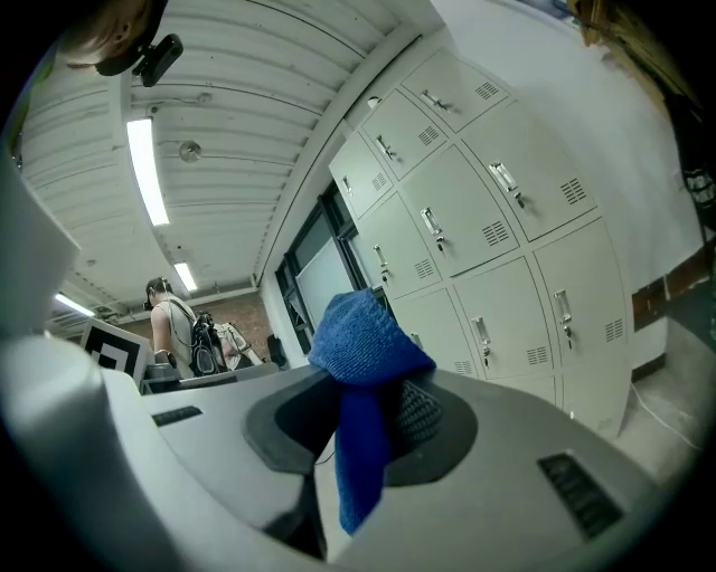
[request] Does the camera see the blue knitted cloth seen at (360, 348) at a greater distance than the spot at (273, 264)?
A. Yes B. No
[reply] B. No
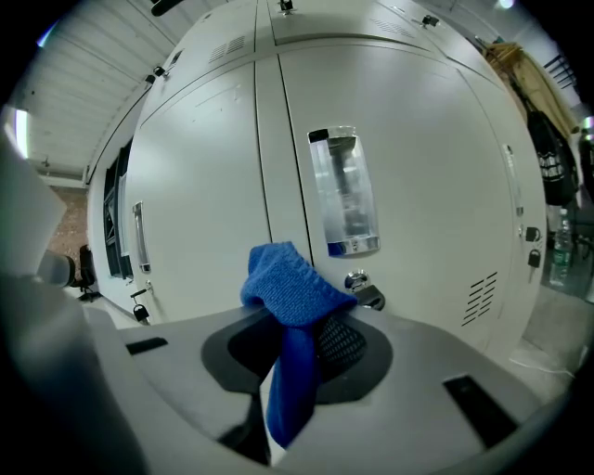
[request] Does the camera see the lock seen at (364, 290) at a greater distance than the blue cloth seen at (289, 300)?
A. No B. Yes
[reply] B. Yes
